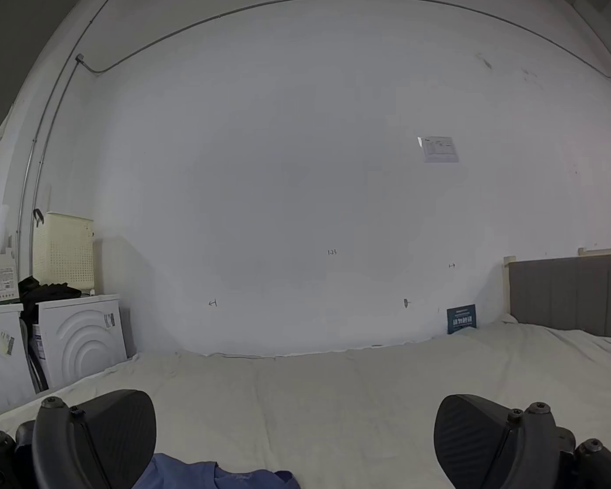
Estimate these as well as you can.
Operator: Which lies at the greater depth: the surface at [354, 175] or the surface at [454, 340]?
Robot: The surface at [354, 175] sits farther back.
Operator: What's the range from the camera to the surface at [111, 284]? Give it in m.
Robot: The camera is 1.33 metres from the surface at [111, 284].
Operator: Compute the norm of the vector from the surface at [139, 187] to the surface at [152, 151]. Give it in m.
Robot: roughly 0.25 metres
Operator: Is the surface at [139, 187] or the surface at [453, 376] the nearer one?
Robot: It looks like the surface at [453, 376] is nearer.
